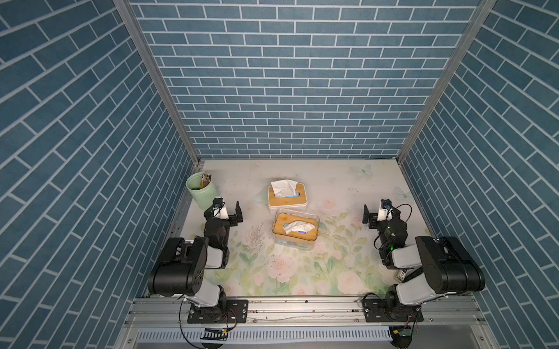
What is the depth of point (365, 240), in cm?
92.5
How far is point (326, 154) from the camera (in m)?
1.258
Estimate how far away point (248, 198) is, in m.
1.061
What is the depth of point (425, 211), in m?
1.066
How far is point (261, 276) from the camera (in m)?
0.832
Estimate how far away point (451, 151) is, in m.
0.878
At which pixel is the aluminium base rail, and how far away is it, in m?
(345, 310), 0.768 m
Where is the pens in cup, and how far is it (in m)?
(205, 179), 0.906 m
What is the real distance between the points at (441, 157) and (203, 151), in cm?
120.3
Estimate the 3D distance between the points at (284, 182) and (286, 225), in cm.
19.0
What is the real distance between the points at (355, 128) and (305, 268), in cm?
72.1
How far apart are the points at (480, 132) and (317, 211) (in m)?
0.679
